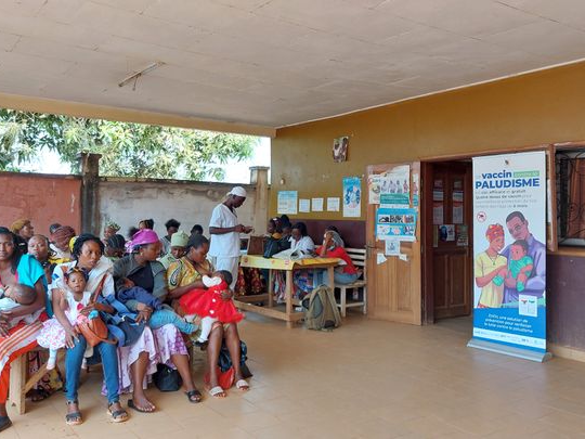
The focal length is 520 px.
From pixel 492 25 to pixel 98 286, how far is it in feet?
11.1

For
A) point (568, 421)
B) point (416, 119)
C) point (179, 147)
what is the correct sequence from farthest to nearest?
point (179, 147), point (416, 119), point (568, 421)

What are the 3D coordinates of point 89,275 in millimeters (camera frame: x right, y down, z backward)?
(-1333, 370, -3486)

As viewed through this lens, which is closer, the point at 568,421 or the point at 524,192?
the point at 568,421

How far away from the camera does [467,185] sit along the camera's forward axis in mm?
6867

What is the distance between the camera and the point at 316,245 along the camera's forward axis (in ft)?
25.4

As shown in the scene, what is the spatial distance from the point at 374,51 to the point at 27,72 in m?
3.54

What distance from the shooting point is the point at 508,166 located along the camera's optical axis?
5.06m

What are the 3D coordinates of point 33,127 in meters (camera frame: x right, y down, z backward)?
(-5.36, -1.91, -11.01)

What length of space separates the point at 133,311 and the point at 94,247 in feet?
1.78

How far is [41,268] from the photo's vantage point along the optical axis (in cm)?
343

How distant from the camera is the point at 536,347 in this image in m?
4.78

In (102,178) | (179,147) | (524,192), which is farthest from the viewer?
(179,147)

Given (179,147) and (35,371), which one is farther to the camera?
(179,147)

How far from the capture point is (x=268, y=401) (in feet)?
12.2

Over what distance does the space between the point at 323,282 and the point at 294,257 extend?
0.58 meters

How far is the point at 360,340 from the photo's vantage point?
5.49 meters

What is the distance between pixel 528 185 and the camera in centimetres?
488

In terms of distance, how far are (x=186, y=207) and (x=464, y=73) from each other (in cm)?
482

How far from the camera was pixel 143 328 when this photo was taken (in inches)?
143

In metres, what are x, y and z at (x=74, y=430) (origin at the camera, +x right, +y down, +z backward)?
(-1.32, 1.28, -3.22)

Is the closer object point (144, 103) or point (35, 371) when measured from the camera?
point (35, 371)

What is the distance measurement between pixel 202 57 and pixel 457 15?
2.31 metres
